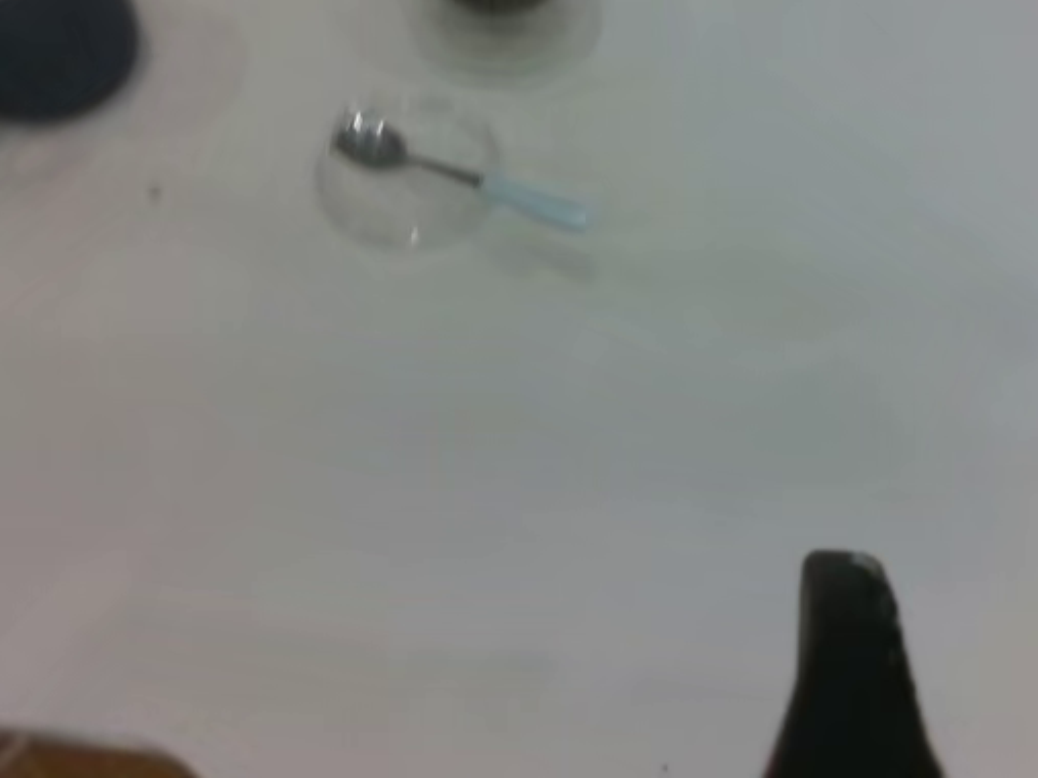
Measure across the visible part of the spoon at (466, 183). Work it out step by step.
Real span ≈ 12.6 cm
Edge pixels: (338, 126), (572, 230)
Span in the image = √((572 − 338)² + (230 − 126)²) = 256 px
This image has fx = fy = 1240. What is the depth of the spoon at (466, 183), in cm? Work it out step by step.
Distance = focal length × real span ÷ span in the image = 1240 × 12.6 ÷ 256 = 61.0 cm
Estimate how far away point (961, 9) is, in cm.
67.2
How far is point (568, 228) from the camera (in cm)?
58.9
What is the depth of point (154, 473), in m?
0.516
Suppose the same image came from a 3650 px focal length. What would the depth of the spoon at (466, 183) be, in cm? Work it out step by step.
Distance = focal length × real span ÷ span in the image = 3650 × 12.6 ÷ 256 = 179.6 cm
